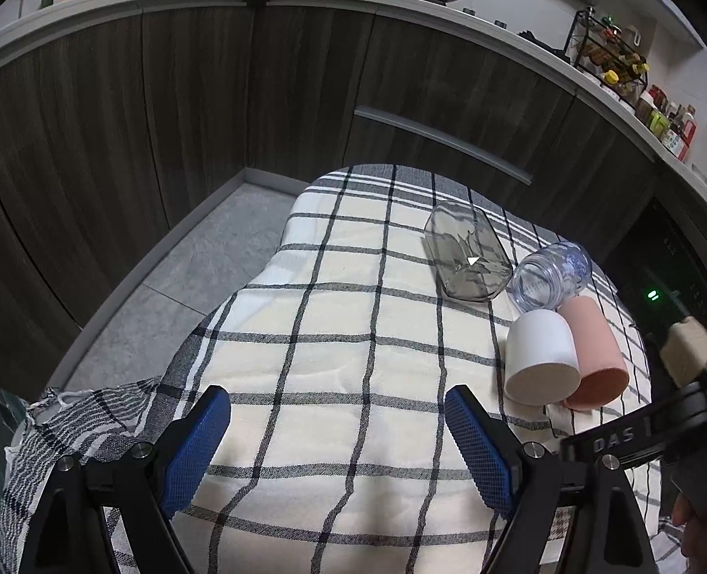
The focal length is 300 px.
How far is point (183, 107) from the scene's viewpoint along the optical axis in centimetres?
60.1

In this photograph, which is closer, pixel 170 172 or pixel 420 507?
pixel 420 507

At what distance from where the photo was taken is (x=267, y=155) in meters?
1.019

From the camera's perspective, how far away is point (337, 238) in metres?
0.305

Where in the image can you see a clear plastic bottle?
(549, 276)

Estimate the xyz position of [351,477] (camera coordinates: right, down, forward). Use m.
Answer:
(0.000, 0.120, 0.163)

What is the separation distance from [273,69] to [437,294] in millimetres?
922

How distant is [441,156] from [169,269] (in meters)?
0.911

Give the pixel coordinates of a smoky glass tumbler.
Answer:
(468,256)

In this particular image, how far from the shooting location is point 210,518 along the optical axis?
12.2cm

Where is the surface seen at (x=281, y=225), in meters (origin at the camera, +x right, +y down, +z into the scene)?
(-0.251, -0.218, 1.018)

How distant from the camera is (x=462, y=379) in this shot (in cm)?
22.8

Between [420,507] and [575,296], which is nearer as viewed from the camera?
[420,507]

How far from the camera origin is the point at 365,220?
33.4 centimetres

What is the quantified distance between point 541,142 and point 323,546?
999mm

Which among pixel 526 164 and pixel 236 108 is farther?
pixel 236 108

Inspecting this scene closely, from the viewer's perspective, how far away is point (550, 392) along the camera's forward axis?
0.662ft

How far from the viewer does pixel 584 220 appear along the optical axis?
0.787 m

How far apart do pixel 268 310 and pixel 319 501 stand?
0.148 metres
